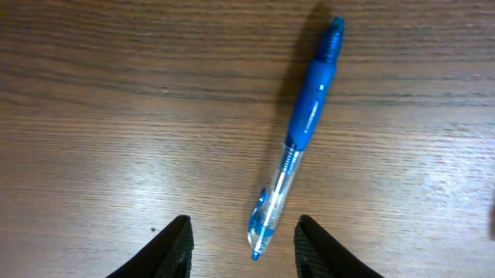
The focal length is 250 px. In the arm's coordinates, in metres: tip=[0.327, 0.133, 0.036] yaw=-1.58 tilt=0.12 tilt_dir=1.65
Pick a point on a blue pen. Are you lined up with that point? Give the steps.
Blue pen: pixel (267, 211)
Spot straight below the gripper: (256, 162)
Gap right in the image ≈ 0.007 m
Gap up in the image ≈ -0.028 m
Image right, in the arm's axes = (cos(yaw), sin(yaw)) = (cos(-1.58), sin(-1.58)) = (-0.009, -1.000)
Image up, in the arm's axes = (-sin(yaw), cos(yaw)) = (1.000, -0.009)
Move = gap right · image right + gap up · image up = 0.007 · (-0.009, -1.000) + (-0.028) · (1.000, -0.009) = (-0.028, -0.007) m
Goal = tip + move = (0.327, 0.133) + (-0.028, -0.007) = (0.299, 0.126) m
Distance to move = √((-0.028)² + (-0.007)²) = 0.029 m
Lined up (within 0.02 m)? 0.029 ≥ 0.02, so no
